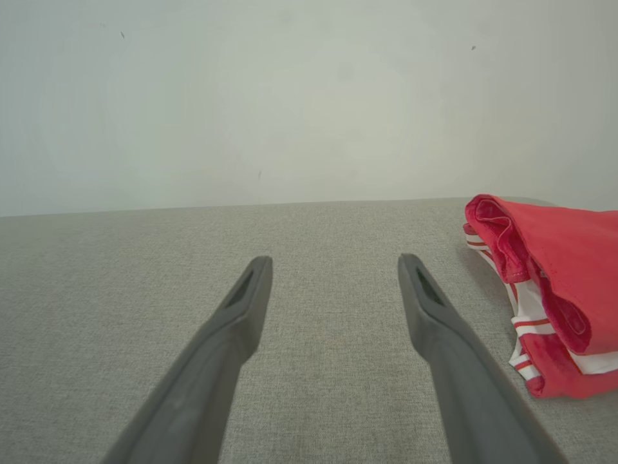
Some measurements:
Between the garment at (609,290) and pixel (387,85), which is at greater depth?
Pixel (387,85).
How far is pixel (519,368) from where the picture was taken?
187 mm.
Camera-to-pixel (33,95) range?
611 mm.
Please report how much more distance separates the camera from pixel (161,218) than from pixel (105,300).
161 mm.
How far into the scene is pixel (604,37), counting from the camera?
469 mm.
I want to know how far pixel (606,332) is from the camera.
149 mm.
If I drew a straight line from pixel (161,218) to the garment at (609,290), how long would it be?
480 mm.
